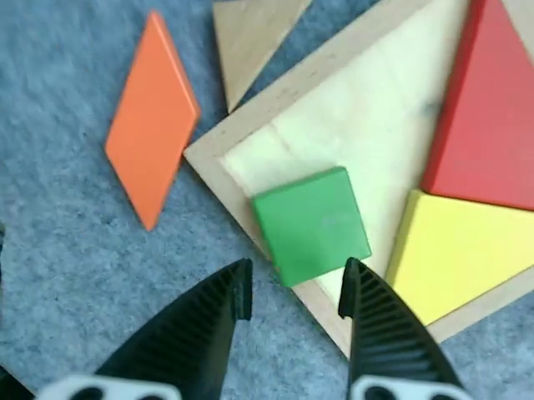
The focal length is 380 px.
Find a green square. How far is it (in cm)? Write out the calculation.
Pixel: (312, 224)
Edges: (296, 180), (328, 273)
Apparent size = √((328 - 296)² + (273 - 180)²) = 98 px
Physical size ≈ 3.5 cm
Depth = focal length · physical size / apparent size = 380 · 3.5 / 98 = 13.6 cm
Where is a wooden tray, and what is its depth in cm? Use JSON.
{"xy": [293, 87], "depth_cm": 12.3}
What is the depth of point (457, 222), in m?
0.135
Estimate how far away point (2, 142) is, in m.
0.138
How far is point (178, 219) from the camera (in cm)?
14.6
